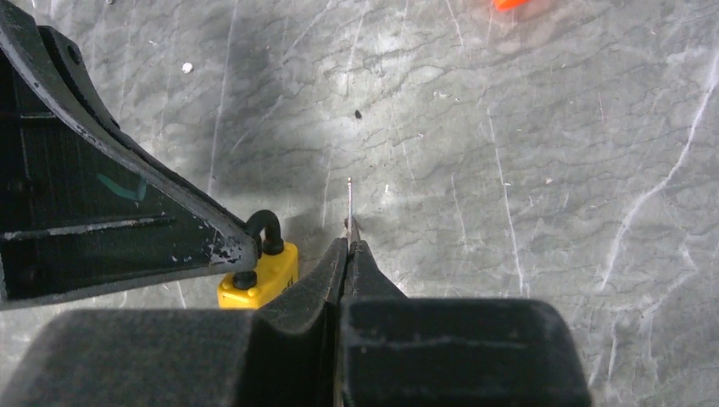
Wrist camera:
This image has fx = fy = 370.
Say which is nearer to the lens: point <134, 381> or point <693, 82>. point <134, 381>
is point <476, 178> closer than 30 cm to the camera yes
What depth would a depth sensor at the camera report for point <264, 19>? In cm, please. 20.1 cm
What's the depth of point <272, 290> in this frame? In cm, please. 17.3 cm
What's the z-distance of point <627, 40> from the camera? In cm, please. 15.4 cm
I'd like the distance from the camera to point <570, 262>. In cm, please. 16.9 cm
